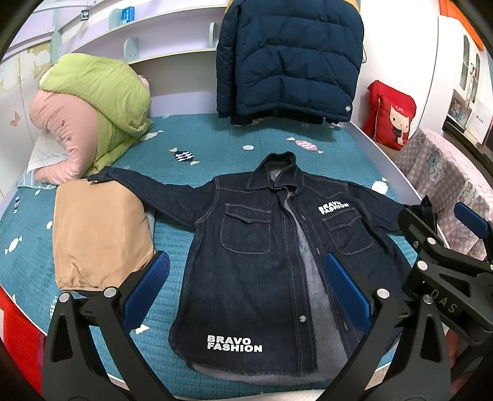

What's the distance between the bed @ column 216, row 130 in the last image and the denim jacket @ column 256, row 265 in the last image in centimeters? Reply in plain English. approx 76.5 cm
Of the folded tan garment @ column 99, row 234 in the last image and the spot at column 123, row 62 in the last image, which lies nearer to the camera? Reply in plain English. The closer one is the folded tan garment @ column 99, row 234 in the last image.
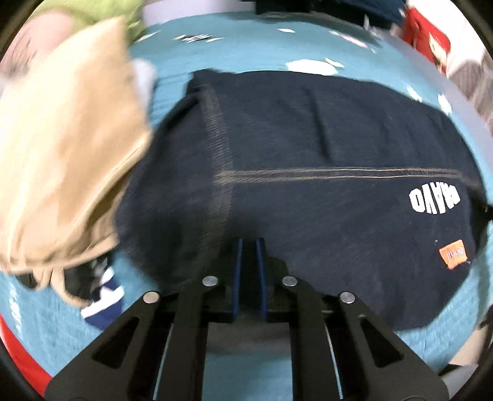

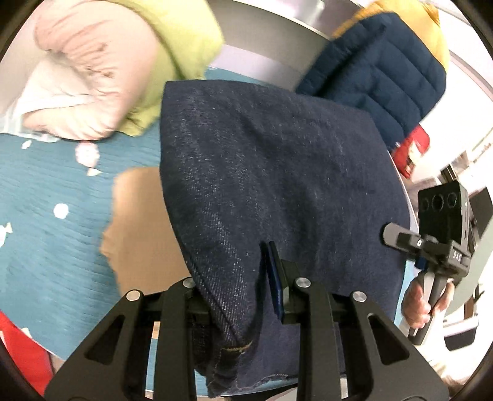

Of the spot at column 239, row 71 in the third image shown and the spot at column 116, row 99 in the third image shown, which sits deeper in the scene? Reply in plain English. The spot at column 239, row 71 in the third image shown, I'd say.
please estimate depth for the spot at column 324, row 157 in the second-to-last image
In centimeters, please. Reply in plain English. Approximately 16.0 cm.
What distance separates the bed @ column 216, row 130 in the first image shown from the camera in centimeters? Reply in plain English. I'd say 95.2 cm.
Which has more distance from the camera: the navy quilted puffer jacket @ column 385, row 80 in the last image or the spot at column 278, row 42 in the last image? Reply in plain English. The spot at column 278, row 42 in the last image sits farther back.
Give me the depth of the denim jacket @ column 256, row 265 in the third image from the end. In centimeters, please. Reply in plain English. That's 42.7 cm.
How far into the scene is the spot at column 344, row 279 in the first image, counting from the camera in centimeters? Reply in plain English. About 8.3 cm.
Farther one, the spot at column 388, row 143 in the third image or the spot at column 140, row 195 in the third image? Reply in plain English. The spot at column 388, row 143 in the third image, it's more distant.
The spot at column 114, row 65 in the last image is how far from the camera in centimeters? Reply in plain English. About 28.1 cm from the camera.
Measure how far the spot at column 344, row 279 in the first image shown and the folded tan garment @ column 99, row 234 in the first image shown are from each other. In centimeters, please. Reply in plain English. Estimated: 45.1 cm.
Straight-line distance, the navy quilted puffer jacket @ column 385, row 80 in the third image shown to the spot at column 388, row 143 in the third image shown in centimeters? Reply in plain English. Just about 34.4 cm.
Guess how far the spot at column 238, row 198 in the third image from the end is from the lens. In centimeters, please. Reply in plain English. I'd say 57.3 cm.
